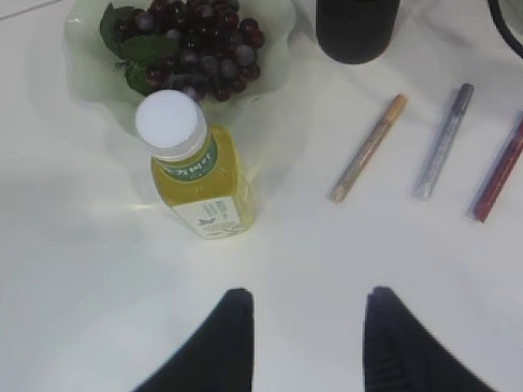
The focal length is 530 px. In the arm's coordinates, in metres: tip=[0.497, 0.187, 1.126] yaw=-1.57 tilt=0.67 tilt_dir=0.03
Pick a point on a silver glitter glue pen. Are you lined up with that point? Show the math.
Silver glitter glue pen: at (435, 164)
Spot straight below the gripper: (310, 344)
Gap right in the picture ≈ 0.119 m
Gap up in the picture ≈ 0.166 m
Picture right, in the arm's axes = (cos(yaw), sin(yaw)) = (cos(-1.57), sin(-1.57)) = (0.001, -1.000)
Picture up, in the arm's axes = (-sin(yaw), cos(yaw)) = (1.000, 0.001)
Move = gap right * picture right + gap up * picture up = 0.119 * (0.001, -1.000) + 0.166 * (1.000, 0.001) = (0.166, -0.119) m
Target = tip + move = (0.497, 0.187) + (0.166, -0.119) = (0.663, 0.068) m
Length of the move = sqrt(0.166^2 + (-0.119)^2) = 0.204 m
Lined up (within 0.02 m)? 0.204 >= 0.02, so no
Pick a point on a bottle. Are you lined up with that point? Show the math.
Bottle: at (199, 180)
Spot straight below the gripper: (310, 344)
Gap right in the picture ≈ -0.076 m
Gap up in the picture ≈ 0.104 m
Picture right, in the arm's axes = (cos(yaw), sin(yaw)) = (cos(-1.57), sin(-1.57)) = (0.001, -1.000)
Picture up, in the arm's axes = (-sin(yaw), cos(yaw)) = (1.000, 0.001)
Move = gap right * picture right + gap up * picture up = -0.076 * (0.001, -1.000) + 0.104 * (1.000, 0.001) = (0.104, 0.076) m
Target = tip + move = (0.497, 0.187) + (0.104, 0.076) = (0.601, 0.263) m
Length of the move = sqrt(0.104^2 + 0.076^2) = 0.129 m
Lined up (within 0.02 m)? 0.129 >= 0.02, so no
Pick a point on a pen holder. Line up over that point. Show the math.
Pen holder: at (354, 28)
Spot straight below the gripper: (310, 344)
Gap right in the picture ≈ 0.039 m
Gap up in the picture ≈ 0.280 m
Picture right, in the arm's axes = (cos(yaw), sin(yaw)) = (cos(-1.57), sin(-1.57)) = (0.001, -1.000)
Picture up, in the arm's axes = (-sin(yaw), cos(yaw)) = (1.000, 0.001)
Move = gap right * picture right + gap up * picture up = 0.039 * (0.001, -1.000) + 0.280 * (1.000, 0.001) = (0.280, -0.039) m
Target = tip + move = (0.497, 0.187) + (0.280, -0.039) = (0.777, 0.148) m
Length of the move = sqrt(0.280^2 + (-0.039)^2) = 0.283 m
Lined up before the move (within 0.02 m)? 0.283 >= 0.02, so no
